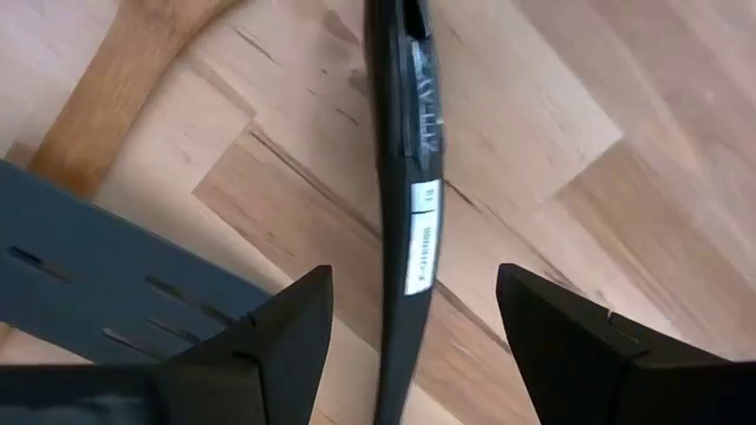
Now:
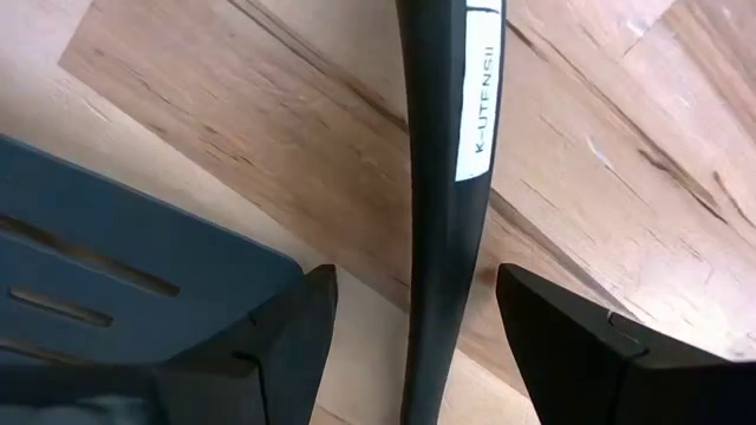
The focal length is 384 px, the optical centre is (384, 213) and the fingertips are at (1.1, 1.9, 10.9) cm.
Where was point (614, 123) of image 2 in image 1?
[528, 253]
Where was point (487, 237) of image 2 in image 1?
[438, 315]
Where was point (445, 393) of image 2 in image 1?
[406, 411]
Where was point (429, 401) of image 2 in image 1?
[392, 416]
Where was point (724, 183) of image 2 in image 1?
[604, 296]
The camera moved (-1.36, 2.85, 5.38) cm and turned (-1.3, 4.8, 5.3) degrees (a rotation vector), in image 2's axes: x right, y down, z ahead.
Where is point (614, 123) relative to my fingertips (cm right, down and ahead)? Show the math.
Same point in image 1: (528, 253)
Lens distortion: small
Without the rotation = (528, 253) rotated by (1.3, -4.8, -5.3) degrees = (495, 232)
Shift in x = 495 − 614 = -119 px
Pixels from centre = 495 − 384 = 111 px
Depth = (focal length × move right − pixels from centre × move ahead) / shift = (384 × (-1.36) − 111 × 5.38) / (-119) = (-522.24 − 597.18) / (-119) = -1119.42 / (-119) = 9.4 cm
Right of the camera = (x − centre x) × depth / focal length = (614 − 384) × 9.4 / 384 = 5.6 cm
Down from the camera = (y − centre y) × depth / focal length = (123 − 213) × 9.4 / 384 = -2.2 cm
Offset = (right, down, depth) − fingertips = (5.6, -2.2, 9.4) − (1.1, 1.9, 10.9) = (4.5, -4.1, -1.5) cm
Would closing now pinch that exact spot? no
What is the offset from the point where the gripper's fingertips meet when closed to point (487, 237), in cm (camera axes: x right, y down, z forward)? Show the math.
Same point in image 1: (438, 315)
Lens distortion: small
Without the rotation = (438, 315) rotated by (1.3, -4.8, -5.3) degrees = (414, 301)
Shift in x = 414 − 487 = -73 px
Pixels from centre = 414 − 384 = 30 px
Depth = (focal length × move right − pixels from centre × move ahead) / shift = (384 × (-1.36) − 30 × 5.38) / (-73) = (-522.24 − 161.4) / (-73) = -683.64 / (-73) = 9.4 cm
Right of the camera = (x − centre x) × depth / focal length = (487 − 384) × 9.4 / 384 = 2.5 cm
Down from the camera = (y − centre y) × depth / focal length = (237 − 213) × 9.4 / 384 = 0.6 cm
Offset = (right, down, depth) − fingertips = (2.5, 0.6, 9.4) − (1.1, 1.9, 10.9) = (1.4, -1.3, -1.5) cm
Would closing now pinch that exact spot? maybe
